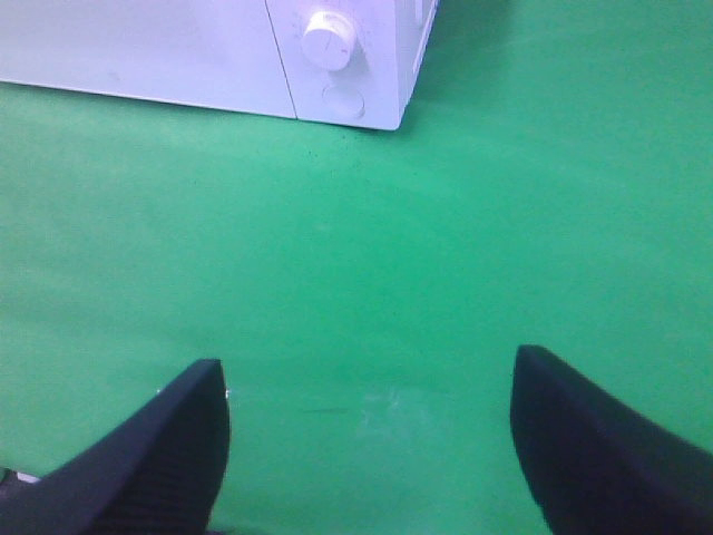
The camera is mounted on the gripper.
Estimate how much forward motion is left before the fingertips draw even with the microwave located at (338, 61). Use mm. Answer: 314
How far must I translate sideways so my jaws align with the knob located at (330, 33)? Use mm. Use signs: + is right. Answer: -12
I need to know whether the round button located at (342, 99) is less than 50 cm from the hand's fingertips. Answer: yep
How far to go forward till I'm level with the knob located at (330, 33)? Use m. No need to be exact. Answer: 0.30
